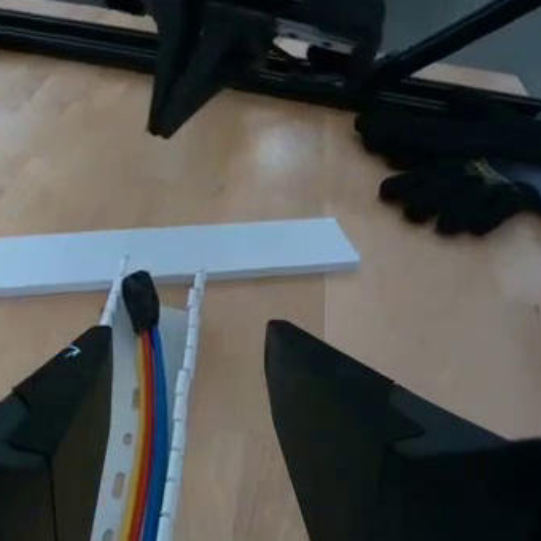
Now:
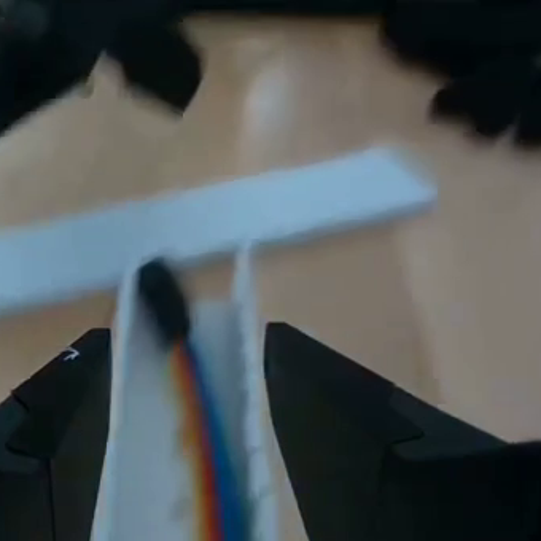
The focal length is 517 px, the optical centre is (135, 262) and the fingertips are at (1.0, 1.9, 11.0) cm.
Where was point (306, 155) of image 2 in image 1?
[275, 213]
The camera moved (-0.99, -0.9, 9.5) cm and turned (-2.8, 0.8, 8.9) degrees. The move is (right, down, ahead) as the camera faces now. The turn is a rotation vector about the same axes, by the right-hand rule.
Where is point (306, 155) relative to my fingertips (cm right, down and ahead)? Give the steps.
Same point in image 1: (275, 213)
Lens distortion: small
Corrected for the turn = (275, 213) rotated by (2.8, -0.8, -8.9) degrees = (257, 167)
Disparity in x = 257 - 306 = -49 px
Pixels from centre = 257 - 135 = 122 px
Depth = (focal length * move right - pixels from centre * move ahead) / disparity = (517 * (-0.99) - 122 * 9.5) / (-49) = (-511.83 - 1159) / (-49) = -1670.83 / (-49) = 34.1 cm
Right of the camera = (x - centre x) * depth / focal length = (306 - 135) * 34.1 / 517 = 11.3 cm
Down from the camera = (y - centre y) * depth / focal length = (155 - 262) * 34.1 / 517 = -7.1 cm
From the fingertips = (right, down, depth) - fingertips = (11.3, -7.1, 34.1) - (1.0, 1.9, 11.0) = (10.3, -9.0, 23.1) cm
Would the fingertips close on that exact spot? no
